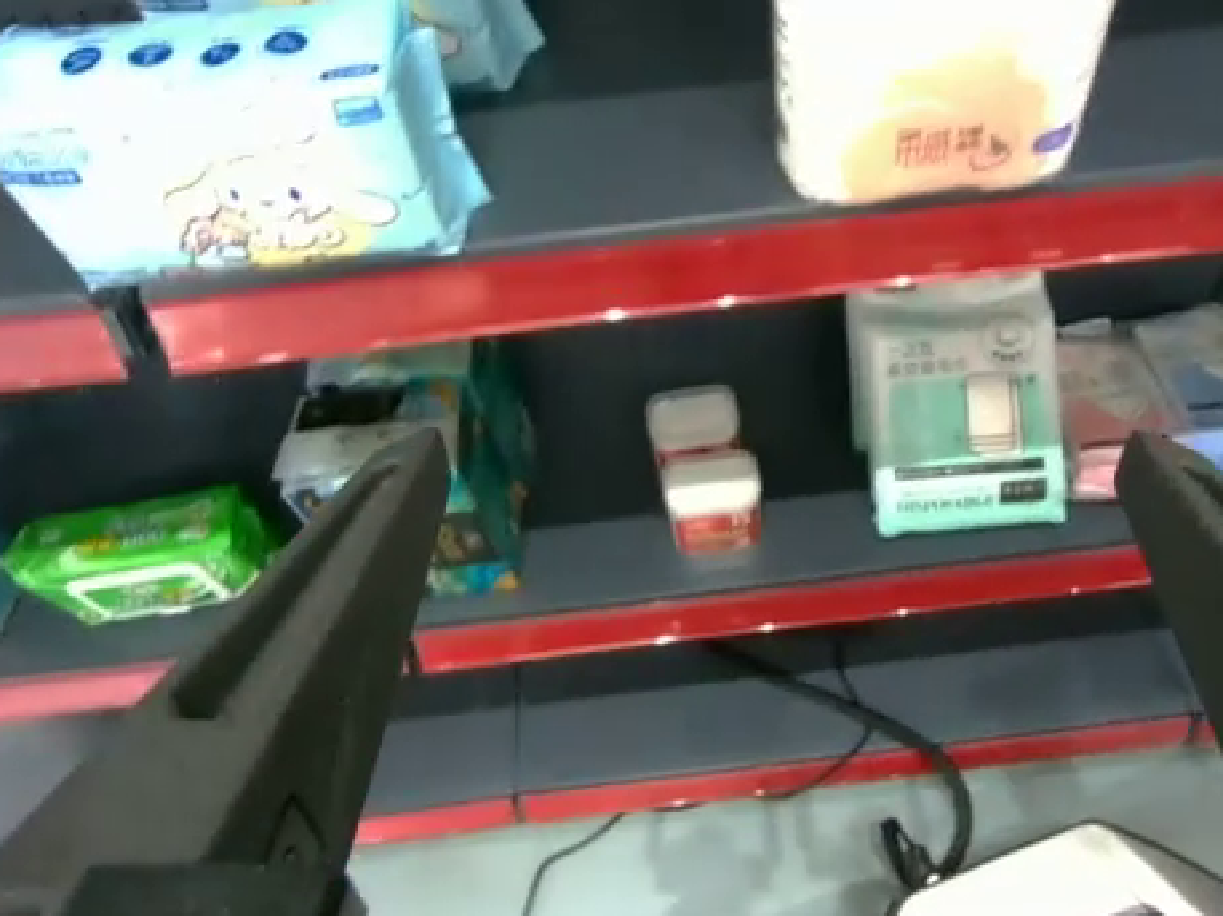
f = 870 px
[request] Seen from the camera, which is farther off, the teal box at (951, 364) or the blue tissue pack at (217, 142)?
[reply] teal box
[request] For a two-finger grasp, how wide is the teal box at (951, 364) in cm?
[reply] 18.1
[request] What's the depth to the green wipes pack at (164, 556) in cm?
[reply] 72.1
